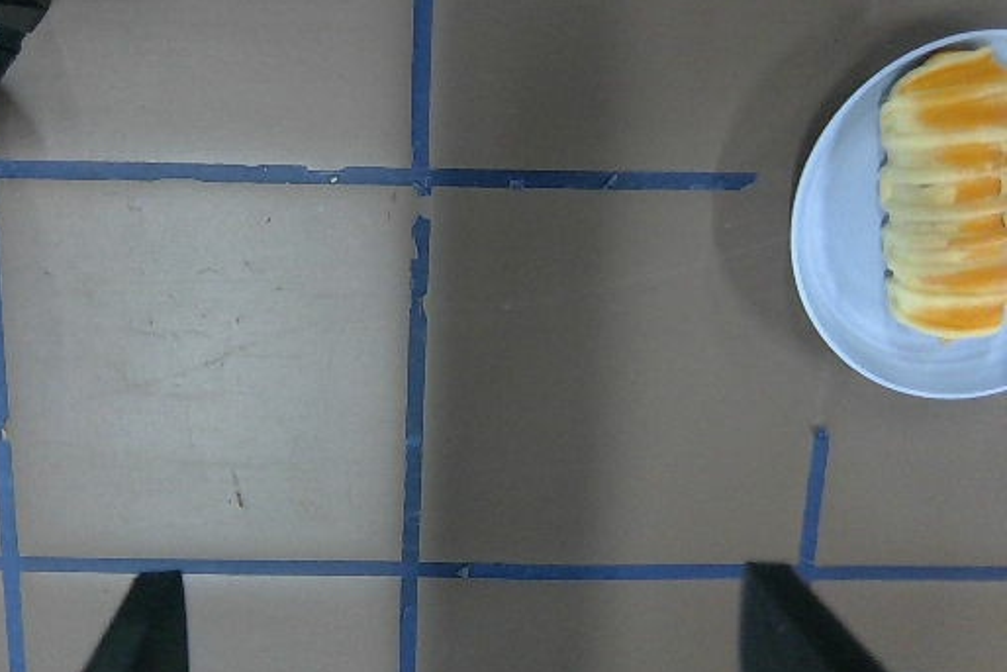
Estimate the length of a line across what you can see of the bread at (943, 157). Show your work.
True size: about 14.9 cm
Edge pixels: (943, 53), (943, 337)
Size in pixels = 337 - 53 = 284 px
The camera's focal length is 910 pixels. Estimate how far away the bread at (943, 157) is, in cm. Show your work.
Depth = focal length * true size / size in pixels = 910 * 14.9 / 284 = 47.7 cm
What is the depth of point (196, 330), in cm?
52.0
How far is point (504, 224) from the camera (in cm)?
50.8
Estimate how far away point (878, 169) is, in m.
0.499
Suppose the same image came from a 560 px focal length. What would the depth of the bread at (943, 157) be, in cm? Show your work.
Depth = focal length * true size / size in pixels = 560 * 14.9 / 284 = 29.4 cm
